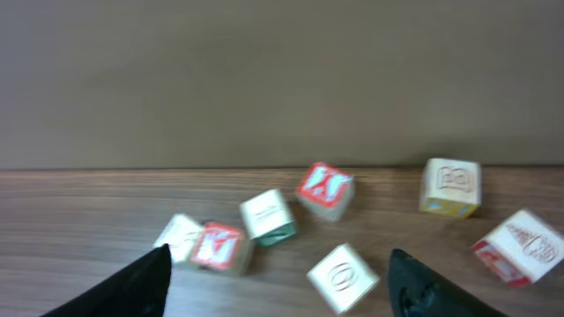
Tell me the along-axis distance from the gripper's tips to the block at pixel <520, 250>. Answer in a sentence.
The block at pixel <520, 250> lies ahead of the gripper tips, along the gripper axis, by 5.5 cm.
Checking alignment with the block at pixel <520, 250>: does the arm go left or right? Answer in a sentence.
In this image, the block at pixel <520, 250> sits on the gripper's right.
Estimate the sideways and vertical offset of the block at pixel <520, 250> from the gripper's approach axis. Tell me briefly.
It's 13.8 cm to the right and 4.5 cm down.
